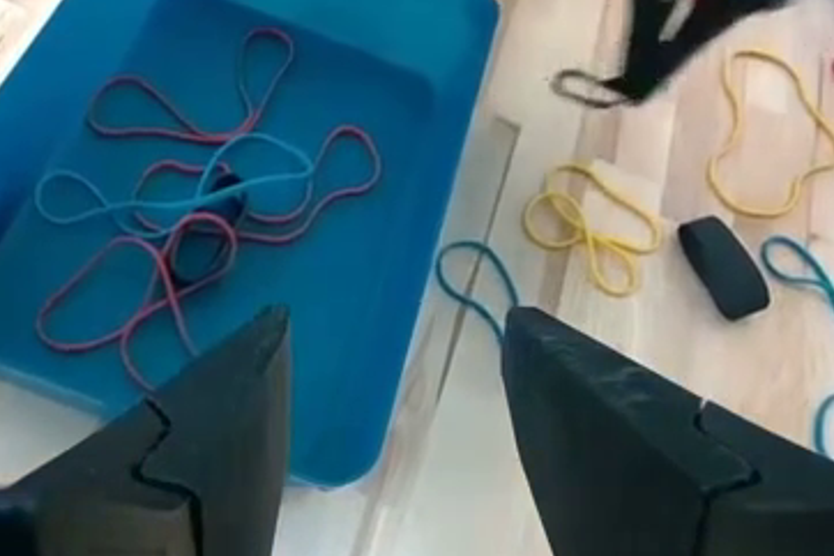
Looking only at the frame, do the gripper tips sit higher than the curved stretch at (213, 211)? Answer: No
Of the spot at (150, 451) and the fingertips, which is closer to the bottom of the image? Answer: The spot at (150, 451)
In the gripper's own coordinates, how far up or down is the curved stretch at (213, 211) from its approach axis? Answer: Down 6.6 centimetres
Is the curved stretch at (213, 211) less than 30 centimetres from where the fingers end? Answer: Yes
